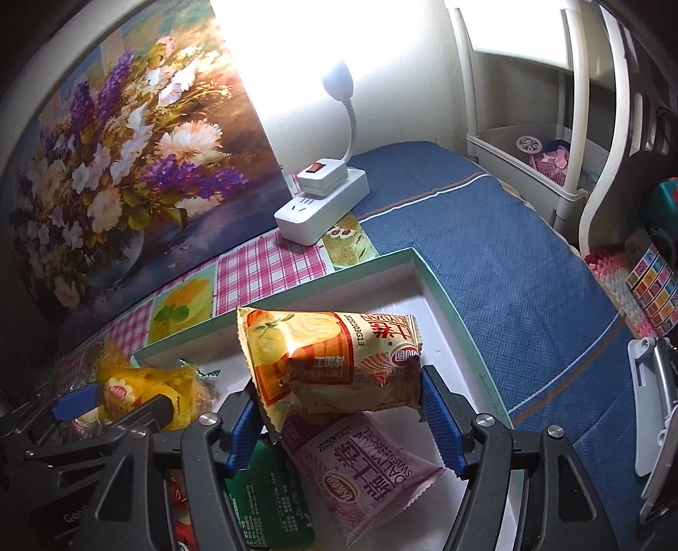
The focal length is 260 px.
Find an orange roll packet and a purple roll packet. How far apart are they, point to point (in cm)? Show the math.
Orange roll packet: pixel (339, 360), depth: about 9.7 cm
Purple roll packet: pixel (369, 471), depth: about 10.1 cm
Difference in the image plane: about 5.7 cm
Depth difference = 10.1 - 9.7 = 0.4 cm
Straight-line distance = sqrt(difference in the image plane^2 + depth difference^2) = sqrt(5.7^2 + 0.4^2) = 5.7 cm
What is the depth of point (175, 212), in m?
0.260
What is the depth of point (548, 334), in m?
0.145
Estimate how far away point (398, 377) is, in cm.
10.7
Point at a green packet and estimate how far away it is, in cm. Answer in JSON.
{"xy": [267, 500], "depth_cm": 10.8}
